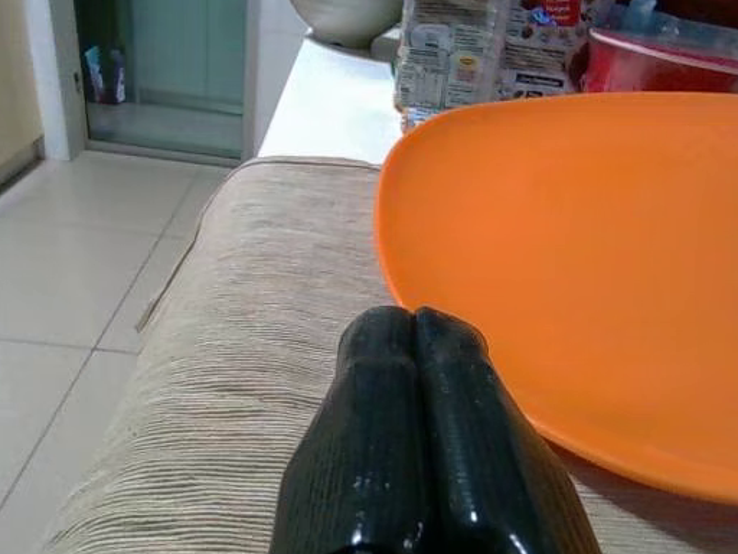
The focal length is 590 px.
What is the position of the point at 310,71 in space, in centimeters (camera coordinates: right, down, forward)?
(-5.3, -18.4, 52.9)

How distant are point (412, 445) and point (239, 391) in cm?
11.0

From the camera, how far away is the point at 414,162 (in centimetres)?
29.2

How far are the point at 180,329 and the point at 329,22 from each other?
51.5 centimetres

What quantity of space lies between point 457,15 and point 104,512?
0.386m

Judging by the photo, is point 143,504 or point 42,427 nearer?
point 143,504

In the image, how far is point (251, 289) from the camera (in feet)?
0.692

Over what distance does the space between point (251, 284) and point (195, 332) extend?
3.3cm

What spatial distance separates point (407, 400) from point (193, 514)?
0.084m

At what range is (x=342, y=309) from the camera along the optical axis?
208mm

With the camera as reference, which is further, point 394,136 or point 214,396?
point 394,136

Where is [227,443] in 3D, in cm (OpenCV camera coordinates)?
(-3.6, 4.3, 14.9)

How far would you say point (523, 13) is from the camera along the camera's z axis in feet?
1.318

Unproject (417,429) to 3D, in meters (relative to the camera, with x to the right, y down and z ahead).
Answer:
(0.005, 0.017, 0.067)

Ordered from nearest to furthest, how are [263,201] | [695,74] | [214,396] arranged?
[214,396] → [263,201] → [695,74]

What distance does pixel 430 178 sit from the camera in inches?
11.18

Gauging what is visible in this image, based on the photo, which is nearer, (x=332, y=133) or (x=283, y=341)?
(x=283, y=341)

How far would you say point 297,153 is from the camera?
34.4cm

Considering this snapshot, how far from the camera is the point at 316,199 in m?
0.285

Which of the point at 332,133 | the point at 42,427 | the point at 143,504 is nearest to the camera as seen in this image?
the point at 143,504

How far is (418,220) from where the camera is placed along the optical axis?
0.855 feet

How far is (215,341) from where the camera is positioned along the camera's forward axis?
0.183 meters
